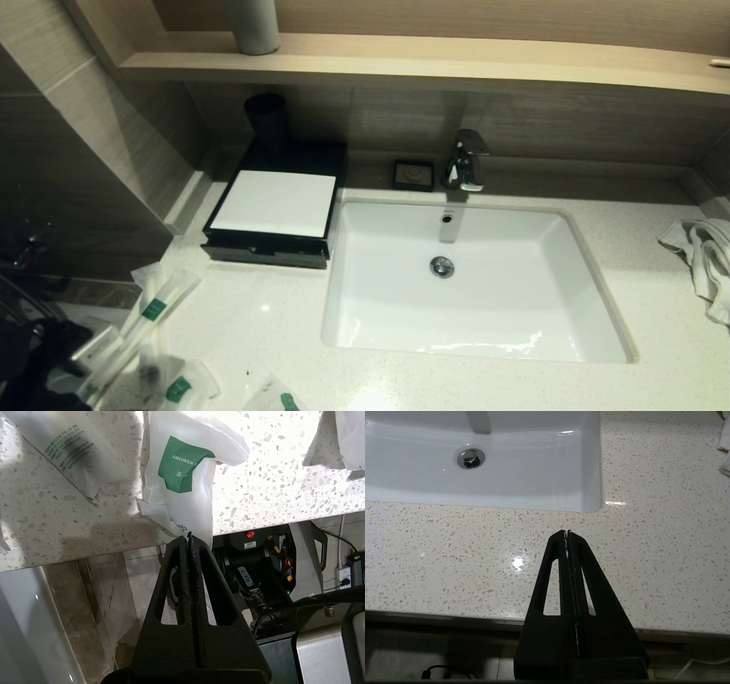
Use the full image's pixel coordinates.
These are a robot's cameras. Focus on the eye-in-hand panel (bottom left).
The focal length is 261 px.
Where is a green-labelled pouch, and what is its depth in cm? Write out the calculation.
Location: (181, 482)
Edges: (174, 492), (192, 445)
Span in the image = √((192 - 174)² + (492 - 445)²) = 50 px
True span ≈ 2.6 cm
Depth = focal length · true span / span in the image = 261 · 2.6 / 50 = 13.6 cm
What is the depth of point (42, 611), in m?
0.493
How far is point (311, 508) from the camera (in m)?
0.199
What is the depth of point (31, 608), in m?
0.483
